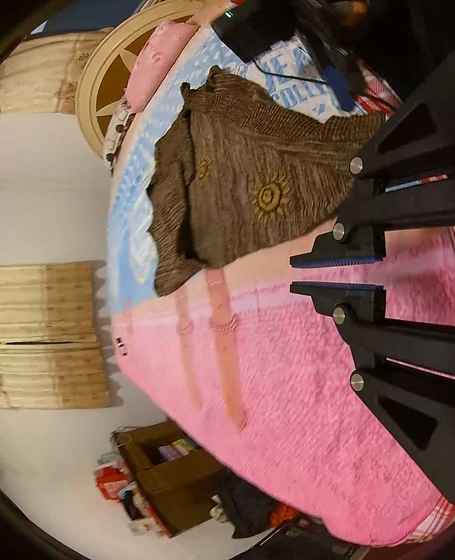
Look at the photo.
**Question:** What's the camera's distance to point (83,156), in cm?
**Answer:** 141.7

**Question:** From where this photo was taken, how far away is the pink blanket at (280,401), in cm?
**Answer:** 19.6

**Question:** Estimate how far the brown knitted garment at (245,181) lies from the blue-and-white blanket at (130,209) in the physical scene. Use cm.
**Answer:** 65.3

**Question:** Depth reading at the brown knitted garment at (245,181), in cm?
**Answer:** 23.8

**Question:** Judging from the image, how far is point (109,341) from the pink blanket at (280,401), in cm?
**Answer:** 219.2

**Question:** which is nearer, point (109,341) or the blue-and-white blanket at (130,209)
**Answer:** blue-and-white blanket at (130,209)

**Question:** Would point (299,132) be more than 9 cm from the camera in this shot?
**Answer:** Yes

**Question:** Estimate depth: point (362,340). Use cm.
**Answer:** 6.5

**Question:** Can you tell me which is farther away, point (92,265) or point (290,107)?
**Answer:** point (92,265)

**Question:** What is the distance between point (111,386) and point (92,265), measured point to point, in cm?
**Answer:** 127.4

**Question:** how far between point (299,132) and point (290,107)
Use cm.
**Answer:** 6.4

